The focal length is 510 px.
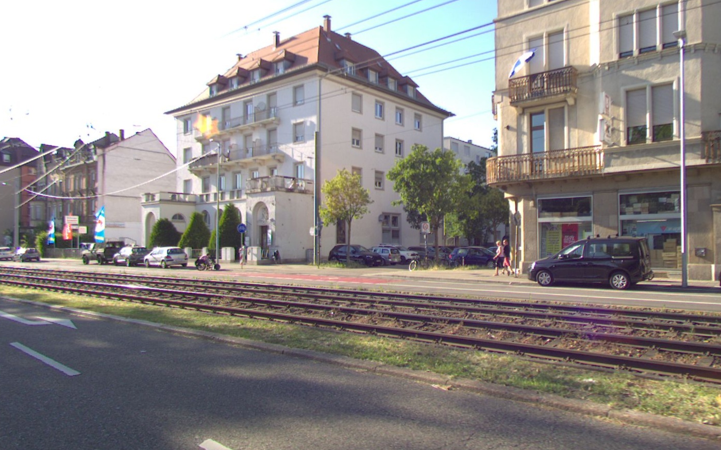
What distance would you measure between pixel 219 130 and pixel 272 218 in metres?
17.1

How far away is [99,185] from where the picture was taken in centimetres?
7366

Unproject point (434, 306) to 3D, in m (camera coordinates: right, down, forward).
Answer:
(1.66, 1.75, 11.31)

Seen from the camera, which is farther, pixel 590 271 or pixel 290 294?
pixel 590 271

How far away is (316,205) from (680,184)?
2437cm

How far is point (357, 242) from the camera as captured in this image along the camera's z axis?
47.4 metres

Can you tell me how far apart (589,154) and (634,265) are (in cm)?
696

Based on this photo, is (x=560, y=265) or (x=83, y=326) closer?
(x=83, y=326)

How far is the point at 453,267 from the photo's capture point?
106 ft

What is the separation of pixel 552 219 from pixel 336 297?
524 inches

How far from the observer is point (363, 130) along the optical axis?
48.4 metres

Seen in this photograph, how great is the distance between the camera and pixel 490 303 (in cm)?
1208

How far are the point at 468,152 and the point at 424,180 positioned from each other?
42896 millimetres

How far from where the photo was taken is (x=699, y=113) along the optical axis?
19099mm

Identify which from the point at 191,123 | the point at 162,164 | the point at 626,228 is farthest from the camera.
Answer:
the point at 162,164

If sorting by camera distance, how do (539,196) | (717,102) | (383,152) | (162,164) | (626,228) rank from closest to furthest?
(717,102) → (626,228) → (539,196) → (383,152) → (162,164)

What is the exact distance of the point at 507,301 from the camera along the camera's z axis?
1271 centimetres

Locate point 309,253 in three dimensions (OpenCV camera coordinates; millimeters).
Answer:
(-4182, 2325, 43047)

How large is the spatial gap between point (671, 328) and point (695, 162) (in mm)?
14176

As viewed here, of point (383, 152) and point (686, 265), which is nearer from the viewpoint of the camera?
point (686, 265)

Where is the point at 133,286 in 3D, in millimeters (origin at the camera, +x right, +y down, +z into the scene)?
(-8650, 2284, 20313)

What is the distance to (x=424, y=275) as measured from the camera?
25517mm

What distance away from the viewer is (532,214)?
24.4 metres
